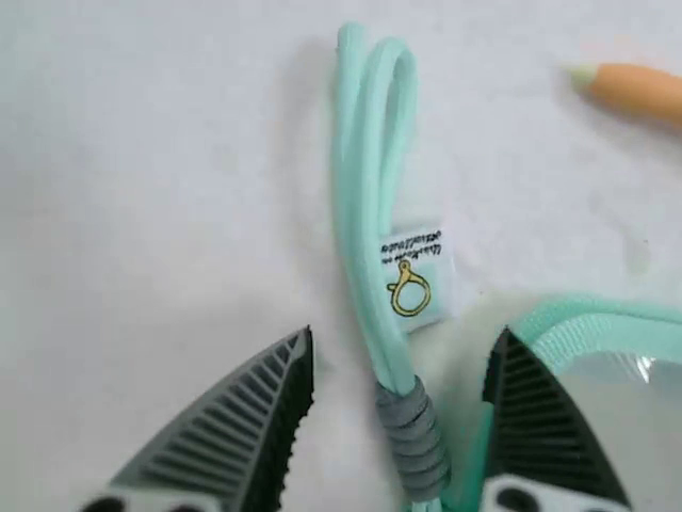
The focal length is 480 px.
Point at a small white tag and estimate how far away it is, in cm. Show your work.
Pixel: (418, 264)
Endpoints: (412, 230), (426, 324)
Apparent span = √((426 − 412)² + (324 − 230)²) = 95 px
Real span ≈ 3.0 cm
Distance = focal length × real span / apparent span = 480 × 3.0 / 95 = 15.2 cm
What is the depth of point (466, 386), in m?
0.155
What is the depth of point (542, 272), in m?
0.145
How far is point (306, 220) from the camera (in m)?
0.147
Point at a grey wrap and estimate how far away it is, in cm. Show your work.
Pixel: (408, 416)
Endpoints: (390, 445), (438, 431)
Apparent span = √((438 − 390)² + (445 − 431)²) = 50 px
Real span ≈ 1.6 cm
Distance = focal length × real span / apparent span = 480 × 1.6 / 50 = 15.4 cm
